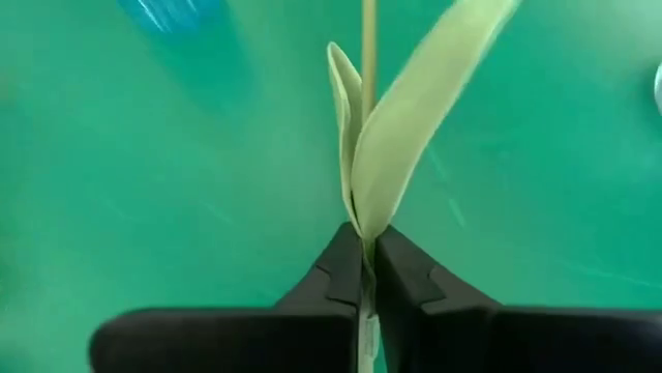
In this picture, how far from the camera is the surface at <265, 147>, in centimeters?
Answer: 17.7 cm
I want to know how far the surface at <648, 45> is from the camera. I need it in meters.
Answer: 0.186 m
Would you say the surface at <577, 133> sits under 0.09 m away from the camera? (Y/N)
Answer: N
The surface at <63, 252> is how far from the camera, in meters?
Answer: 0.165 m
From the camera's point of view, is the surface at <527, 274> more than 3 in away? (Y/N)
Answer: Y
